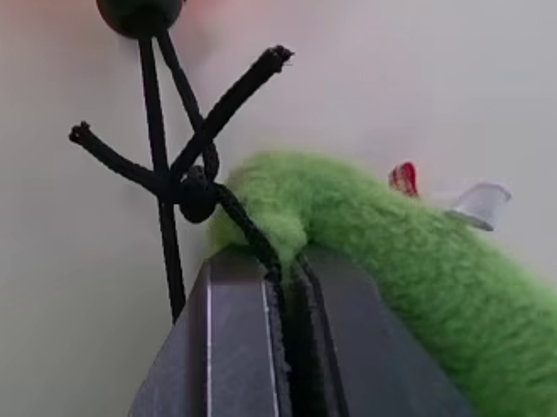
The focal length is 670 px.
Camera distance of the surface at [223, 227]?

94 mm.

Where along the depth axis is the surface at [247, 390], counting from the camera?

63 mm.

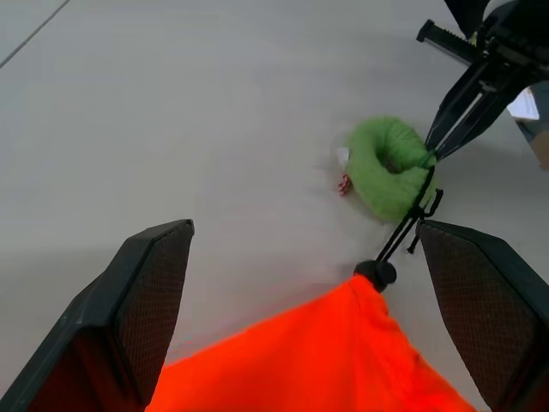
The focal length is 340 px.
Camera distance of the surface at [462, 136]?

196 mm.

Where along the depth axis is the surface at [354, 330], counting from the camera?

143 mm.

